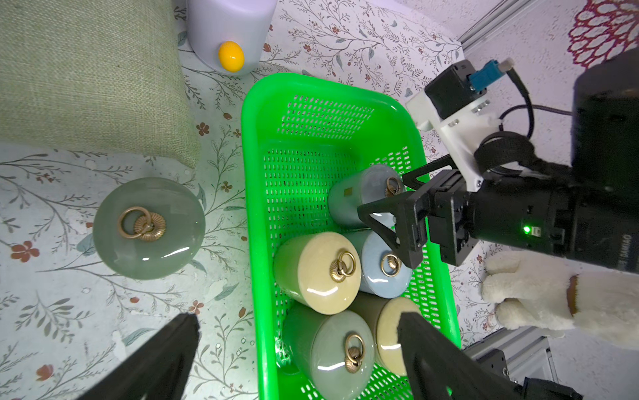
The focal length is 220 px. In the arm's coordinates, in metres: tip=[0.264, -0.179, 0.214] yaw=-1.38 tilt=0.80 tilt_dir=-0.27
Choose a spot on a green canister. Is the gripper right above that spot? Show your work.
Green canister: pixel (329, 342)
Spot straight below the gripper: (252, 288)
Gap right in the picture ≈ 0.080 m
Gap up in the picture ≈ -0.052 m
Picture right, in the arm's axes = (cos(yaw), sin(yaw)) = (cos(-1.38), sin(-1.38)) = (0.190, -0.982)
Picture up, in the arm's axes = (-sin(yaw), cos(yaw)) = (0.982, 0.190)
Move = gap right × picture right + gap up × picture up = 0.080 × (0.190, -0.982) + (-0.052) × (0.982, 0.190) = (-0.036, -0.088) m
New position = tip + move = (0.264, -0.179) + (-0.036, -0.088) = (0.228, -0.267) m
Distance to move = √((-0.036)² + (-0.088)²) = 0.095 m
Lined up (within 0.02 m)? 0.095 ≥ 0.02, so no
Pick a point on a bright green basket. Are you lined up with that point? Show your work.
Bright green basket: pixel (320, 128)
Spot straight below the gripper: (252, 288)
Gap right in the picture ≈ 0.103 m
Gap up in the picture ≈ 0.198 m
Picture right, in the arm's axes = (cos(yaw), sin(yaw)) = (cos(-1.38), sin(-1.38)) = (0.190, -0.982)
Picture up, in the arm's axes = (-sin(yaw), cos(yaw)) = (0.982, 0.190)
Move = gap right × picture right + gap up × picture up = 0.103 × (0.190, -0.982) + 0.198 × (0.982, 0.190) = (0.214, -0.064) m
New position = tip + move = (0.264, -0.179) + (0.214, -0.064) = (0.478, -0.243) m
Distance to move = √(0.214² + (-0.064)²) = 0.223 m
Lined up (within 0.02 m)? 0.223 ≥ 0.02, so no
